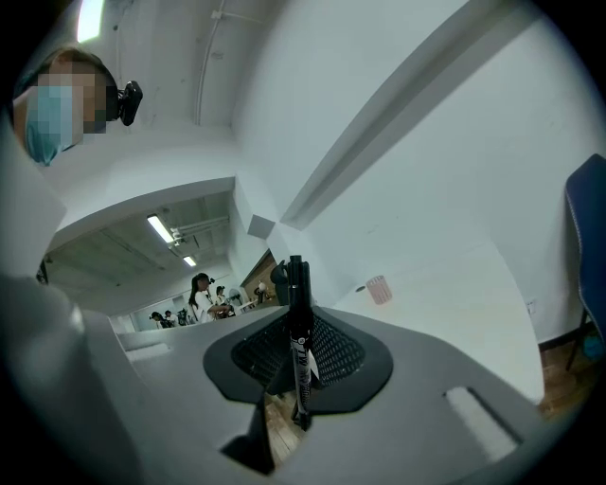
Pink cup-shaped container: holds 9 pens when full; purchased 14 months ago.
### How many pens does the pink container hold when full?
9 pens

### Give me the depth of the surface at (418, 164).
0.47 meters.

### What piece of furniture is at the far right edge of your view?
A blue chair

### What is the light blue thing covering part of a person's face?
A face mask

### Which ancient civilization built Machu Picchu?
The Inca

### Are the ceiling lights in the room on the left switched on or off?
Switched on

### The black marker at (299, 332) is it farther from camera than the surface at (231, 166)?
Nope.

